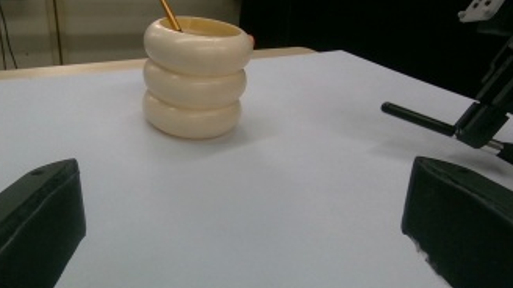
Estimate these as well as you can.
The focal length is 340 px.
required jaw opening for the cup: 9.6 cm.
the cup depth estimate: 29.6 cm.
